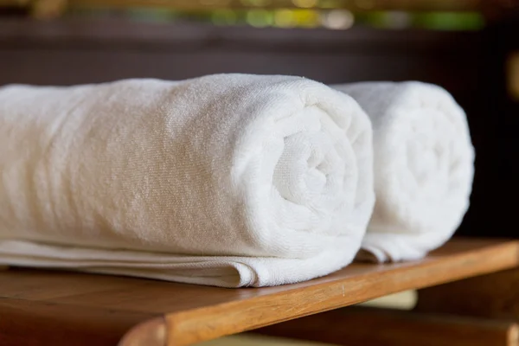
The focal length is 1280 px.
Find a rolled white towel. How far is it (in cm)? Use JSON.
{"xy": [415, 166], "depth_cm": 90.0}
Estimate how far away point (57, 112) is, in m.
0.847
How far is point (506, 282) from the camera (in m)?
1.012
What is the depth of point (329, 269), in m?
0.798
